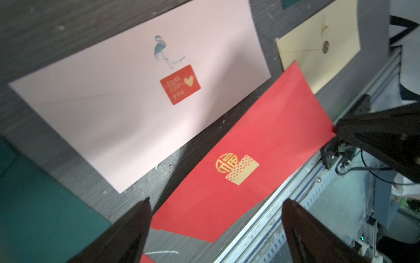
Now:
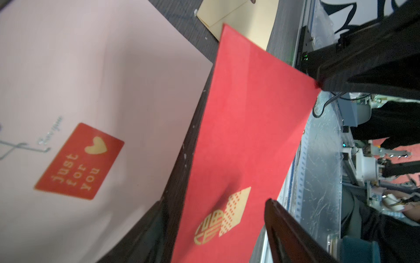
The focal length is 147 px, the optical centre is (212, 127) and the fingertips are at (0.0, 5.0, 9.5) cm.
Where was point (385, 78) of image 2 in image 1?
[379, 144]
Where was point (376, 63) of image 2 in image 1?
[375, 129]
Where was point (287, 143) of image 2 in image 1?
[297, 156]
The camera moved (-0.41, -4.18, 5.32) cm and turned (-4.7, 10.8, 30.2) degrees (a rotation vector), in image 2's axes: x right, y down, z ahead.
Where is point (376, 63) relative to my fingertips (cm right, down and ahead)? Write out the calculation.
Match in image 1: (375, 129)
Lens distortion: small
Corrected for the turn = (375, 129) rotated by (4.7, -10.8, -30.2) degrees = (307, 53)
Disparity in x = 307 - 376 = -69 px
Pixels from centre = 307 - 212 = 95 px
Depth = (focal length * move right - pixels from centre * move ahead) / disparity = (147 * (-0.41) - 95 * 5.32) / (-69) = (-60.27 - 505.4) / (-69) = -565.67 / (-69) = 8.2 cm
Right of the camera ~ 9.2 cm
Down from the camera ~ -3.3 cm
Offset = (right, down, depth) - fingertips = (9.2, -3.3, 8.2) - (0.0, 5.0, 9.5) = (9.2, -8.3, -1.3) cm
Would the fingertips close on that exact spot? no
